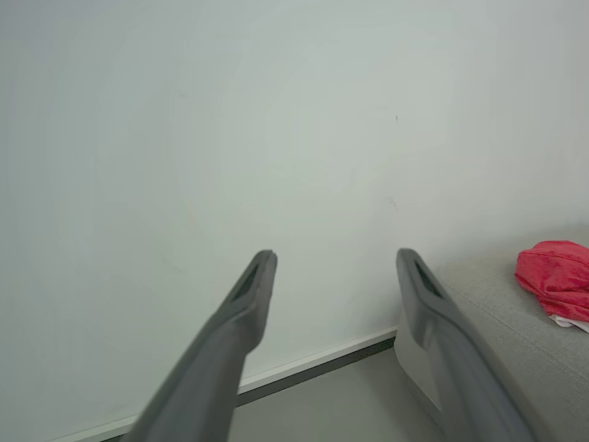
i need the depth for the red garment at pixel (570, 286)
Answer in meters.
Around 0.384 m.
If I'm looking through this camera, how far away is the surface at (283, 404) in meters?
Around 0.649 m.
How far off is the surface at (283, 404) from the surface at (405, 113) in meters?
Around 0.662 m.
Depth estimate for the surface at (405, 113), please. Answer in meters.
Around 0.552 m.
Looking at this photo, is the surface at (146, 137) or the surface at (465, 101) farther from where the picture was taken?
The surface at (465, 101).
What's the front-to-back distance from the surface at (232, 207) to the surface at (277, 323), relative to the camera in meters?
Around 0.123 m.
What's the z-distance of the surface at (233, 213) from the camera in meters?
Around 0.493 m.
